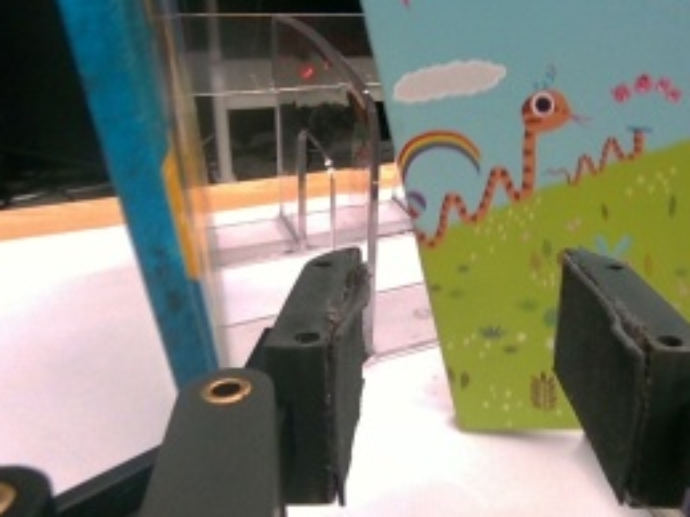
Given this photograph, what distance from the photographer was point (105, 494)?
68 mm

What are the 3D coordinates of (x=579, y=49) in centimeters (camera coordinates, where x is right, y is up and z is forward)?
(7.5, 6.7, 17.8)

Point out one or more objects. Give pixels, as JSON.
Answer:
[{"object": "clear acrylic book rack", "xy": [326, 198]}]

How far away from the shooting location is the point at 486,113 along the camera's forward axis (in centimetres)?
19.2

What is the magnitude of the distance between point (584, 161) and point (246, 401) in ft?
0.527

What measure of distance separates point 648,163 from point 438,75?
0.077 m

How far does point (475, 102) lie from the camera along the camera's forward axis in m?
0.191

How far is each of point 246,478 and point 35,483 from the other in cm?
2.1

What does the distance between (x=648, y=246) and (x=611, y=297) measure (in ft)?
0.434

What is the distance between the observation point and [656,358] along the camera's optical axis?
6.8 cm

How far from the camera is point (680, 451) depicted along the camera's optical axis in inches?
2.81

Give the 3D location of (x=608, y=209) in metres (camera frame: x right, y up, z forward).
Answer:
(0.093, 0.017, 0.195)

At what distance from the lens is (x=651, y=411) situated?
0.070 m

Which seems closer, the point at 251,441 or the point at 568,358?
the point at 251,441

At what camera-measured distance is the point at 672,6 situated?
0.168 m

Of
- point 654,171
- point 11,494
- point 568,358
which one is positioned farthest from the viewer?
point 654,171

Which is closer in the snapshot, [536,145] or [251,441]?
[251,441]

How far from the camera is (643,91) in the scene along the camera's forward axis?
179mm
